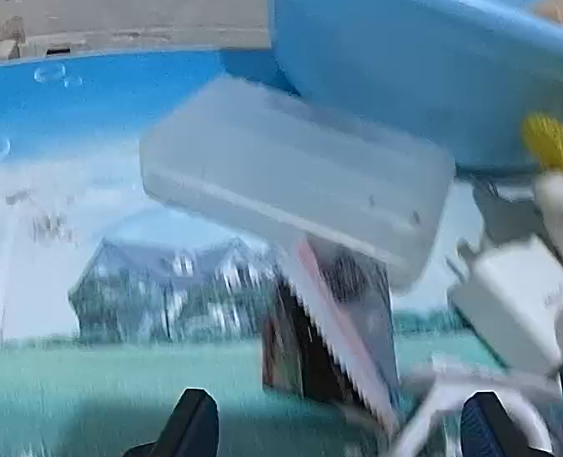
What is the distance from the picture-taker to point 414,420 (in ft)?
0.427

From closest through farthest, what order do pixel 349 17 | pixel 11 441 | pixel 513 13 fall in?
pixel 11 441 < pixel 513 13 < pixel 349 17

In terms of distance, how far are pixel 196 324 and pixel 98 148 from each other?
0.111 m

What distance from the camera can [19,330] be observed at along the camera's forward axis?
0.150 metres

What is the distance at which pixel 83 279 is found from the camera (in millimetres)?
169

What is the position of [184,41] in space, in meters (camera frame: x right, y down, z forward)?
(-0.156, -0.294, 0.758)

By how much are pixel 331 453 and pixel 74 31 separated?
2.505 ft

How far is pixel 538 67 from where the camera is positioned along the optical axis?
0.575 ft

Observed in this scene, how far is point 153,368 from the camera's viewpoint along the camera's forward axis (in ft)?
0.482

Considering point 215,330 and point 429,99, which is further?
point 429,99

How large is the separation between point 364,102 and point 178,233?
3.99 inches

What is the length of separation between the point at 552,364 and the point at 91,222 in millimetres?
171

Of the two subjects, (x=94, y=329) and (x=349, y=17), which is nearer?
(x=94, y=329)

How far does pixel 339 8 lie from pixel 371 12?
0.016 m

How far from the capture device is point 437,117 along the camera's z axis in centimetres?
21.2

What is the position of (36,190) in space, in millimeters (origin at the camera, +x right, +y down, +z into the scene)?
(-105, -17, 200)

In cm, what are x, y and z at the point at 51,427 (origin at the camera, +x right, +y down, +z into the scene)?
(-6.7, 5.5, 12.8)

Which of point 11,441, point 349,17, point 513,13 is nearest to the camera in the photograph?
point 11,441

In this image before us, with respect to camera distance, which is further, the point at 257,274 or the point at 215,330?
the point at 257,274

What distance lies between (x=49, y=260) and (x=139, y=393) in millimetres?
65

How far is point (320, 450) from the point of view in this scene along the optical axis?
0.437 feet

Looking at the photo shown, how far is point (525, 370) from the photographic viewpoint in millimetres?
147

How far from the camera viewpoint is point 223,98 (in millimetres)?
209
